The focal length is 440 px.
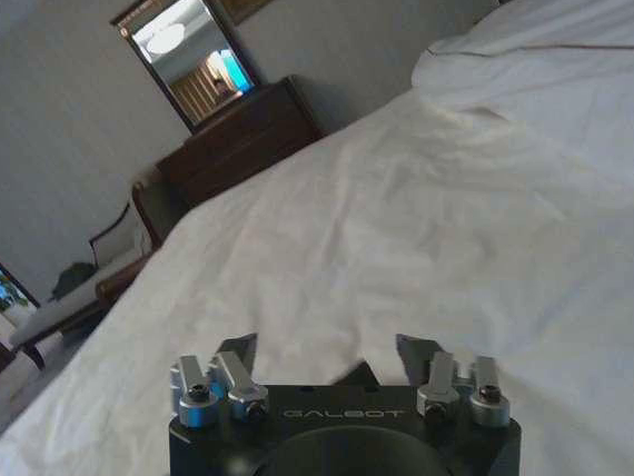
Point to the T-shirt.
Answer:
[357, 374]

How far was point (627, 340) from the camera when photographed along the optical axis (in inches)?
11.42

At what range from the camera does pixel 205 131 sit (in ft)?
9.899

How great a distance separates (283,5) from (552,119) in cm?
306.8

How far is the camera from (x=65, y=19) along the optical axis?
318.8cm

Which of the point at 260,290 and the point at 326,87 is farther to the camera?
the point at 326,87

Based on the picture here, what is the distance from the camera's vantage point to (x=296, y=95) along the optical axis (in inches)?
115.63

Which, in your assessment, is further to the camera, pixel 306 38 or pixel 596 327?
pixel 306 38

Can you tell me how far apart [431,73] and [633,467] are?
124.1 cm

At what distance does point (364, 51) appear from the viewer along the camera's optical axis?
3256mm

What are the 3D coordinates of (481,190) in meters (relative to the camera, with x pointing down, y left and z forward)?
(-0.064, -0.221, 0.593)

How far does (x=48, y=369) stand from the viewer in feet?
11.043

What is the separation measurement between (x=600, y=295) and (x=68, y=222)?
4.207 meters

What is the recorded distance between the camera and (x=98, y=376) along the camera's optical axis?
2.530ft

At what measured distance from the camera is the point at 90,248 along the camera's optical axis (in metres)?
3.862

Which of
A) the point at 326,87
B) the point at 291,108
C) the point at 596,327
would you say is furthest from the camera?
the point at 326,87

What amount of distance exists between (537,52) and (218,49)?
2994 mm

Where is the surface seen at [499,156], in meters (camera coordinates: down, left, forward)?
(-0.124, -0.276, 0.664)
